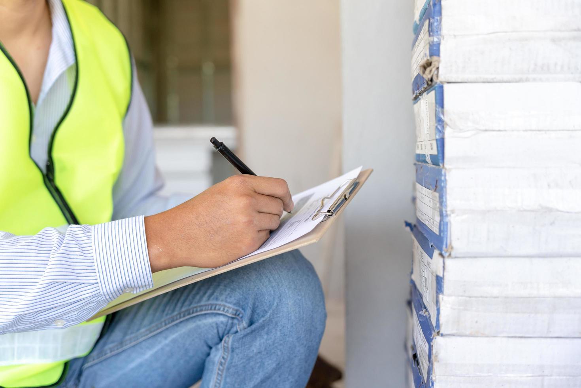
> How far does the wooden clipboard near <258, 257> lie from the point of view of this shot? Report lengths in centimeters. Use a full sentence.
From the lens, the wooden clipboard near <258, 257> is about 71.0 cm away.
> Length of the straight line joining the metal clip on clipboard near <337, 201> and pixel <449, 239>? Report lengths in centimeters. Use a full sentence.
distance from the metal clip on clipboard near <337, 201> to pixel <449, 239> is roughly 11.3 cm
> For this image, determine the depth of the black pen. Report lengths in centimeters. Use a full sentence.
From the viewpoint of this photo, the black pen is 78.8 cm away.
